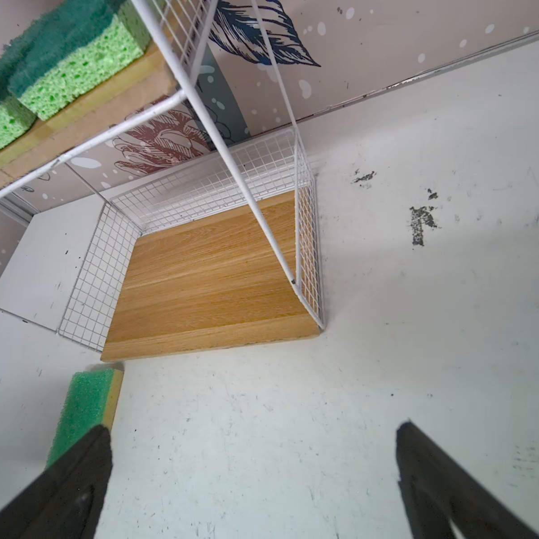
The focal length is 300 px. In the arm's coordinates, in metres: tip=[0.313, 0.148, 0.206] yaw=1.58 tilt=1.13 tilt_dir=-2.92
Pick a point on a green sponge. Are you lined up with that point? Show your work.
Green sponge: at (94, 38)
Where the gripper would land if lowered straight down: (348, 470)
Offset right in the image: about -0.038 m
Offset up in the image: about 0.131 m
Image right, in the arm's axes = (cos(yaw), sin(yaw)) = (cos(1.58), sin(1.58)) = (-0.009, 1.000)
Image up, in the arm's axes = (-sin(yaw), cos(yaw)) = (-1.000, -0.009)
Move = offset right * image right + offset up * image up = -0.038 * (-0.009, 1.000) + 0.131 * (-1.000, -0.009) = (-0.131, -0.039) m
New position = tip + move = (0.313, 0.148) + (-0.131, -0.039) = (0.182, 0.109) m
Distance to move = sqrt((-0.131)^2 + (-0.039)^2) = 0.137 m
Lined up (within 0.02 m)? 0.137 >= 0.02, so no
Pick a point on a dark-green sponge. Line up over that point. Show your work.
Dark-green sponge: at (94, 388)
Where the gripper would land if lowered straight down: (348, 470)
Offset right in the image: about -0.289 m
Offset up in the image: about 0.086 m
Image right, in the arm's axes = (cos(yaw), sin(yaw)) = (cos(1.58), sin(1.58)) = (-0.009, 1.000)
Image up, in the arm's axes = (-sin(yaw), cos(yaw)) = (-1.000, -0.009)
Move = offset right * image right + offset up * image up = -0.289 * (-0.009, 1.000) + 0.086 * (-1.000, -0.009) = (-0.083, -0.290) m
New position = tip + move = (0.313, 0.148) + (-0.083, -0.290) = (0.230, -0.142) m
Distance to move = sqrt((-0.083)^2 + (-0.290)^2) = 0.302 m
Lined up already (within 0.02 m)? 0.302 >= 0.02, so no
